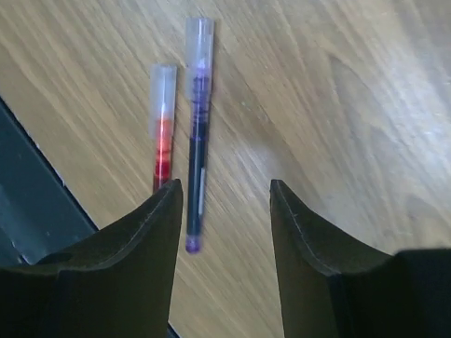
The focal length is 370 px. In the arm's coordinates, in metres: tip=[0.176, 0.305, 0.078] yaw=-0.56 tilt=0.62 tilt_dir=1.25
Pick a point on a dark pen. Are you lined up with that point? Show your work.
Dark pen: at (198, 27)
Spot straight below the gripper: (247, 145)
Gap right in the image ≈ -0.024 m
Gap up in the image ≈ 0.065 m
Image right, in the arm's axes = (cos(yaw), sin(yaw)) = (cos(-0.56), sin(-0.56)) = (0.847, -0.531)
Image up, in the arm's axes = (-sin(yaw), cos(yaw)) = (0.531, 0.847)
Move = gap right · image right + gap up · image up = -0.024 · (0.847, -0.531) + 0.065 · (0.531, 0.847) = (0.014, 0.068) m
New position = tip + move = (0.176, 0.305) + (0.014, 0.068) = (0.190, 0.373) m
Length of the move = √(0.014² + 0.068²) = 0.069 m
Lined up (within 0.02 m)? 0.069 ≥ 0.02, so no
